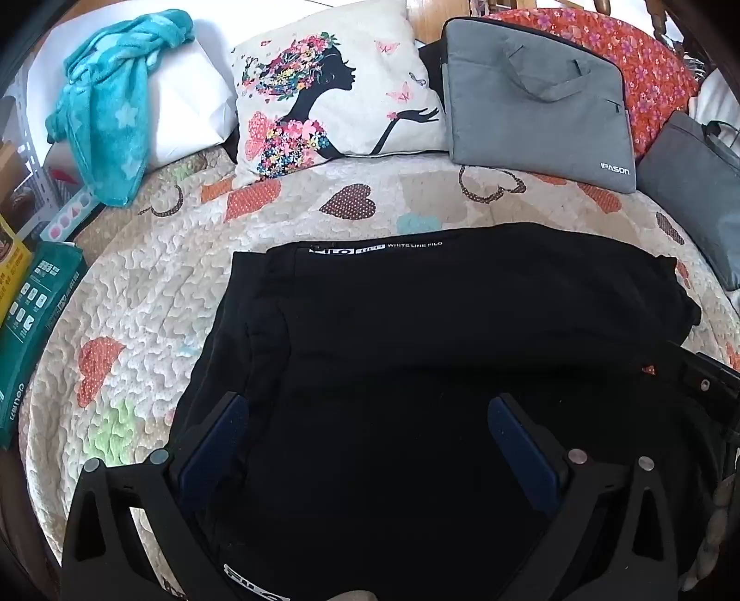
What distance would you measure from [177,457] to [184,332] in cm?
21.3

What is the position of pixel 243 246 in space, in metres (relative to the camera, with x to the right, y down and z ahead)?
(-0.148, -0.078, 0.311)

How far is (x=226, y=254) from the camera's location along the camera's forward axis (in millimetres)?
304

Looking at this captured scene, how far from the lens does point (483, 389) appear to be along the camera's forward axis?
0.539 feet

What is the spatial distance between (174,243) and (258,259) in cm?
17.6

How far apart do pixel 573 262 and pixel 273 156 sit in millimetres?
424

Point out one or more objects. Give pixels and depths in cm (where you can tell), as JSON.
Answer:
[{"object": "grey IPASON laptop bag", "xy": [537, 97], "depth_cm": 29.6}, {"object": "printed pillow", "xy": [333, 93], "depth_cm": 33.1}, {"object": "red floral cushion", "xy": [648, 65]}, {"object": "heart-patterned quilt", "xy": [153, 296], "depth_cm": 26.6}, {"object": "teal blanket", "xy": [111, 102]}]

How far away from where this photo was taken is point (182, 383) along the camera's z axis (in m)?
0.199

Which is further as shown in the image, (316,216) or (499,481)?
(316,216)

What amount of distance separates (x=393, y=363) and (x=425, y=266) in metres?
0.103

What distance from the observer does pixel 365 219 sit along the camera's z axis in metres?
0.319

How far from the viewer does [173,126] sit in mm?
383

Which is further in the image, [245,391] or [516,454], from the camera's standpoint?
[245,391]

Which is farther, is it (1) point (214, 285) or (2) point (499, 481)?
(1) point (214, 285)

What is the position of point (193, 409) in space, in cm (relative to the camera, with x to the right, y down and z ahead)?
(-11.8, 6.7, 15.8)

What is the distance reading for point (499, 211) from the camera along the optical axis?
0.973 ft

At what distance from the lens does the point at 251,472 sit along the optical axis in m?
0.146

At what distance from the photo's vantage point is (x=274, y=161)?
15.11 inches
